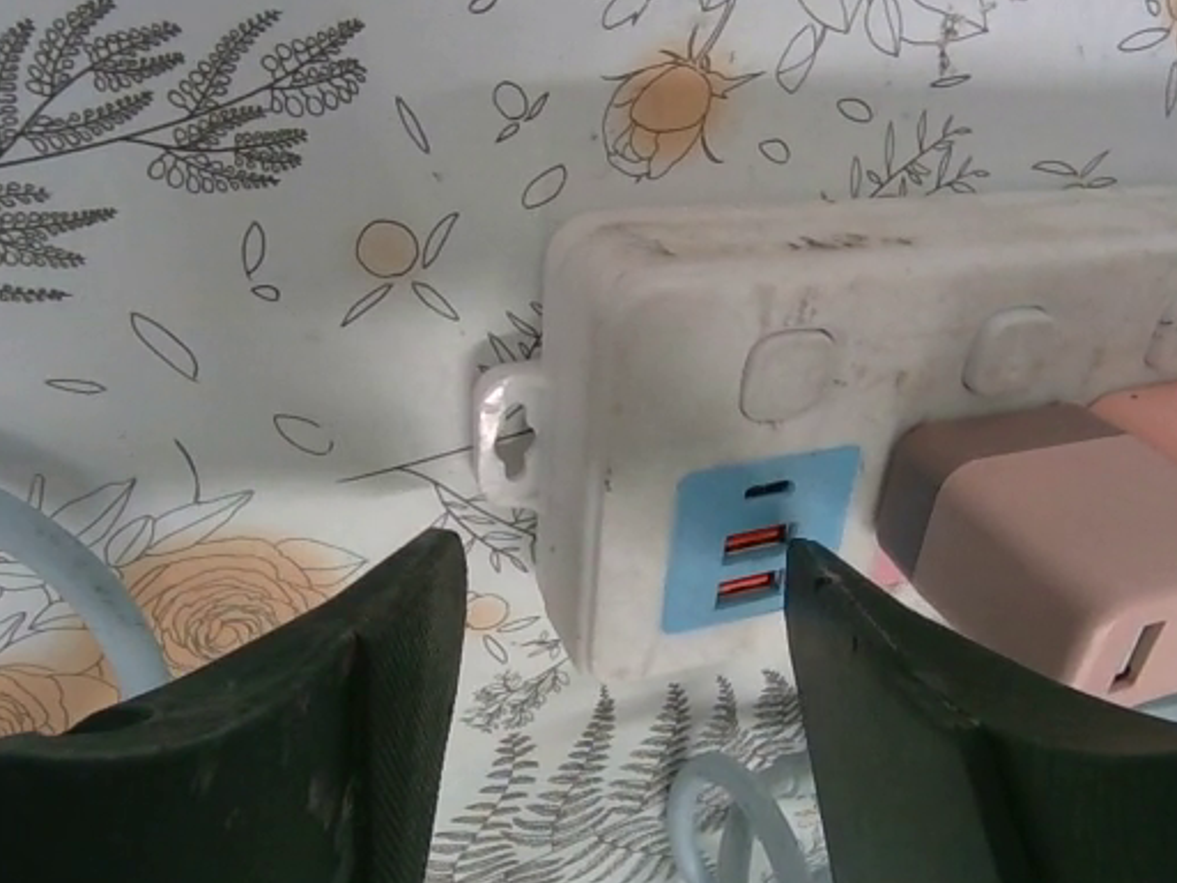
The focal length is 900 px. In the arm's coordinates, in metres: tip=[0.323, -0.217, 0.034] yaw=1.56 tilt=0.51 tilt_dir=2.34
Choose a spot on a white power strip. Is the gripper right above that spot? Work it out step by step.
White power strip: at (764, 346)
Spot straight below the gripper: (621, 552)
Gap right in the picture ~ 0.020 m
Gap up in the picture ~ 0.036 m
Picture right, in the arm's axes = (cos(yaw), sin(yaw)) = (cos(1.56), sin(1.56)) = (0.011, 1.000)
Picture up, in the arm's axes = (-sin(yaw), cos(yaw)) = (-1.000, 0.011)
Move = gap right * picture right + gap up * picture up = 0.020 * (0.011, 1.000) + 0.036 * (-1.000, 0.011) = (-0.036, 0.020) m
New position = tip + move = (0.323, -0.217) + (-0.036, 0.020) = (0.287, -0.197) m
Distance to move = sqrt((-0.036)**2 + 0.020**2) = 0.041 m
Lined up (within 0.02 m)? 0.041 >= 0.02, so no
